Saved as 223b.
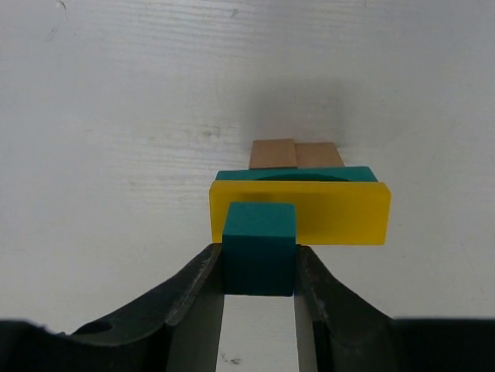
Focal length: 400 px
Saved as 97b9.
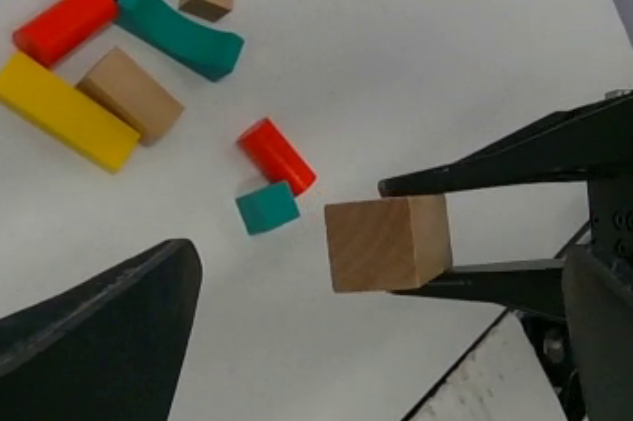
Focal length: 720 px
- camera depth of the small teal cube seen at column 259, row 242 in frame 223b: 5.2 in.
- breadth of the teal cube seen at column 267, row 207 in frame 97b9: 1.3 in.
